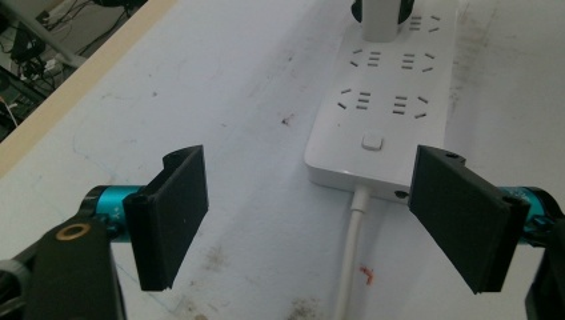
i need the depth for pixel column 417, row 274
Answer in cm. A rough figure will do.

The depth is 18 cm.

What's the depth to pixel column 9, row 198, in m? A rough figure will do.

Looks like 0.29 m.

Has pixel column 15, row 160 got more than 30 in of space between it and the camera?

Nope.

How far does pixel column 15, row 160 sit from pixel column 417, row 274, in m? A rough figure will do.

Best guess: 0.41 m.

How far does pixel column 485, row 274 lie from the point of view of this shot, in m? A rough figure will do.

Approximately 0.07 m.

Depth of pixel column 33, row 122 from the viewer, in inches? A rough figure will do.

Approximately 14 in.

